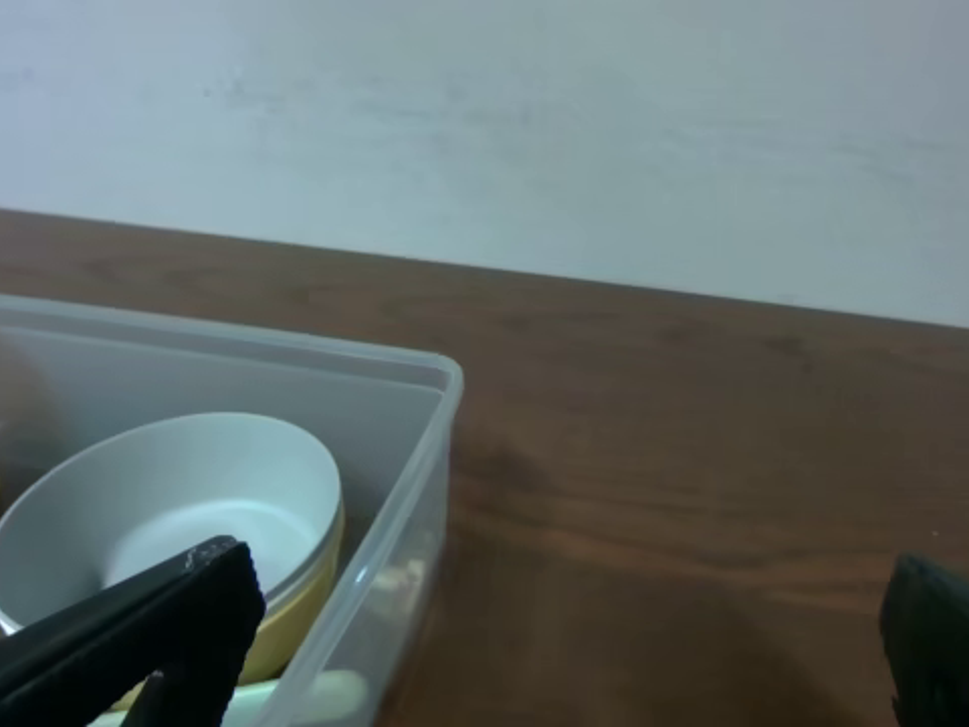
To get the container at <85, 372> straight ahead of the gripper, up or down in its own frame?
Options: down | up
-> down
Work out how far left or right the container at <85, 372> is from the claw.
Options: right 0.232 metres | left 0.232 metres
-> left 0.232 metres
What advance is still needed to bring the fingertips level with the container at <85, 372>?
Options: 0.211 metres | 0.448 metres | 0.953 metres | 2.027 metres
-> 0.211 metres
